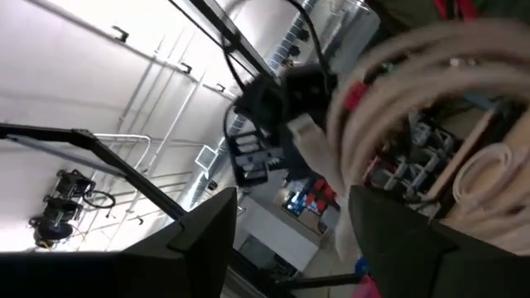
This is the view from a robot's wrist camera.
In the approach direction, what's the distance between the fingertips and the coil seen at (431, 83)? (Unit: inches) Approx. 2.0 in.
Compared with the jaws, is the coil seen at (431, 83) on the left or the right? Right.
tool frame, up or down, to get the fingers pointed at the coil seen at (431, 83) Up.
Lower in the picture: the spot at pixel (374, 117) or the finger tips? The finger tips.
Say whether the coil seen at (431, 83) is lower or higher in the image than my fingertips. Higher.
